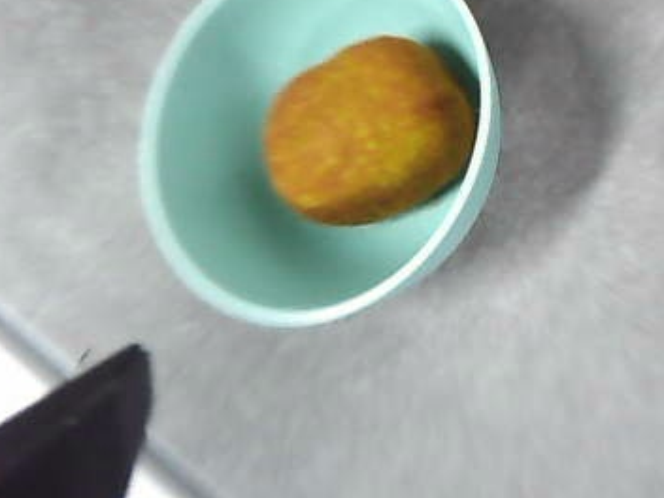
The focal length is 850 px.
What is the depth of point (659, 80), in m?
0.27
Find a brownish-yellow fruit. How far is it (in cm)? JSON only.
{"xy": [370, 131], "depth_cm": 26.1}
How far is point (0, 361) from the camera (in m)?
0.36
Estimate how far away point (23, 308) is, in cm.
35.6
